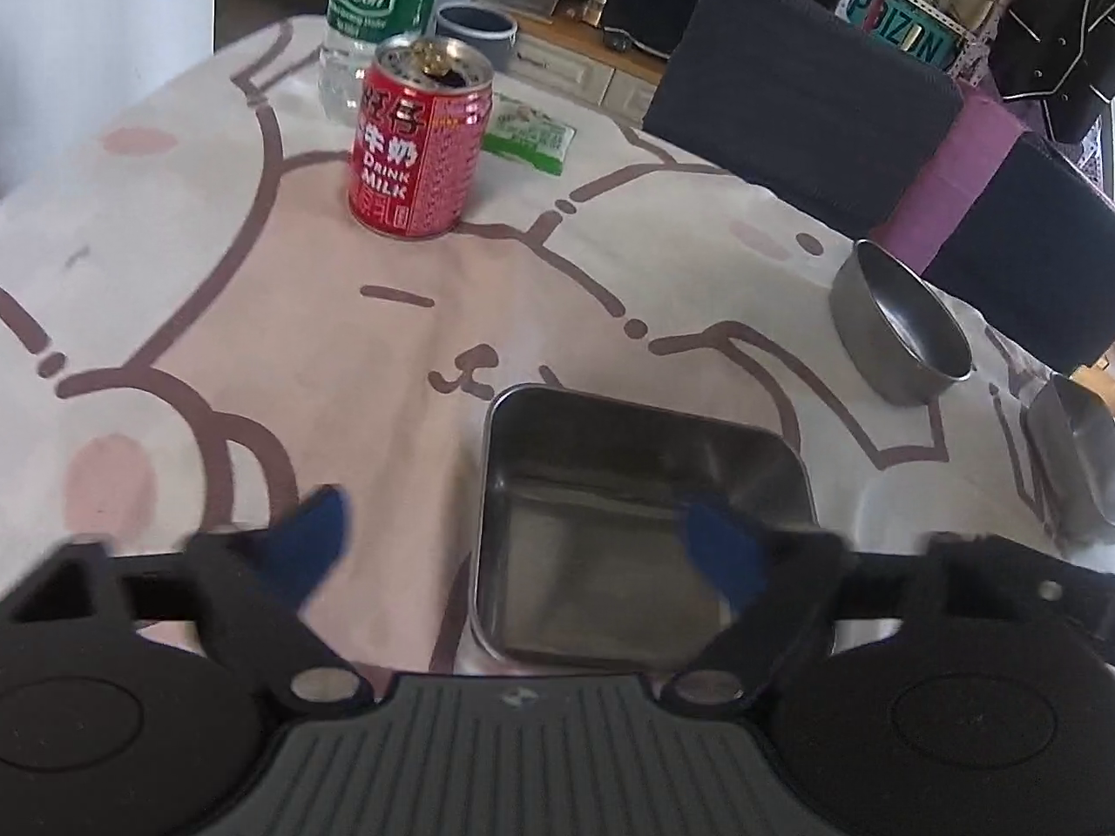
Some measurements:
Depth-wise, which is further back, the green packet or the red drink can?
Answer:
the green packet
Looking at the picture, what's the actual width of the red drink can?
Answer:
6.2 centimetres
